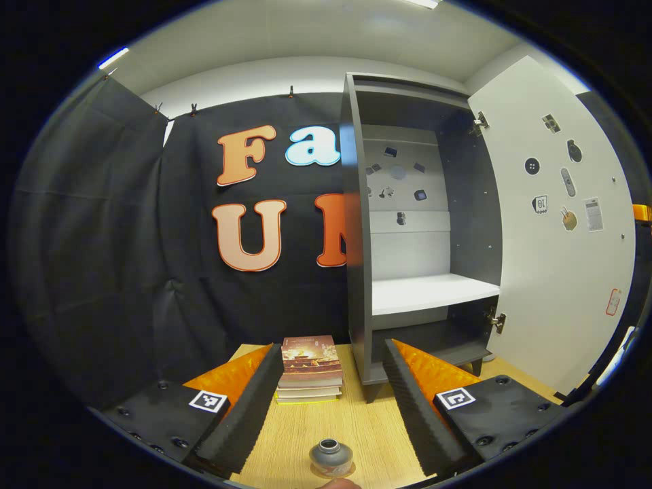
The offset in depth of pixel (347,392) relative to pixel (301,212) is -30 cm.
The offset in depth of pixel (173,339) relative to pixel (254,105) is -17 cm.
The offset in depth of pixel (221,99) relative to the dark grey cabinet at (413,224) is 16 cm.
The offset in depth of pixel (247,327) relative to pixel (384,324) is 16 cm.
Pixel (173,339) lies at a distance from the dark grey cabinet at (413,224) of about 107 cm.
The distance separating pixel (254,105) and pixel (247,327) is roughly 119 cm.
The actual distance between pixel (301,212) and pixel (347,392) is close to 72 cm.
